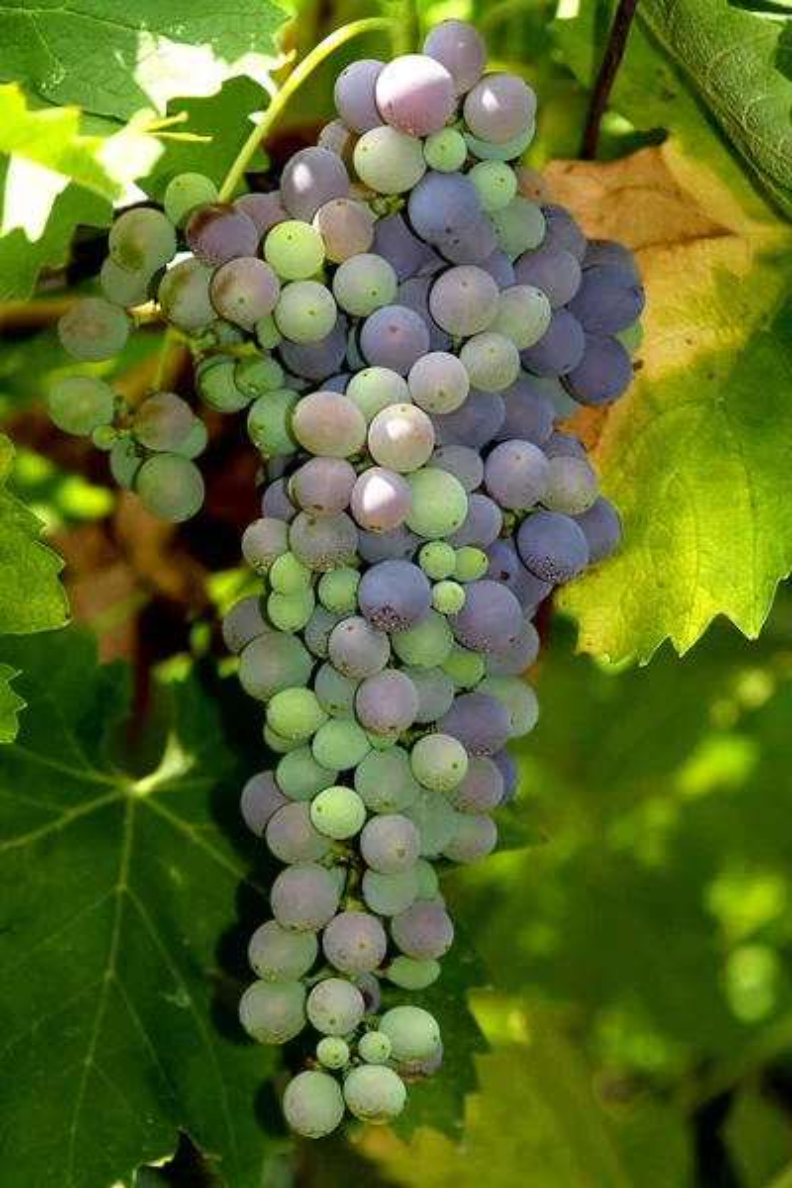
- How long is the grape cluster physically? I need it in mm. A rough figure will do.
- 197mm
- 30mm wide hole, the purple grape at (395, 594) pass or not
- yes
- Test: the grape cluster width greater than 260mm?
- no
- Checking: how far is the purple grape at (395, 594) from my camera right now? I need it in mm. A rough figure will do.
- 394mm
- Would you mind estimating how wide the grape at (414, 96) is? I need it in mm. A rough figure will do.
- 14mm
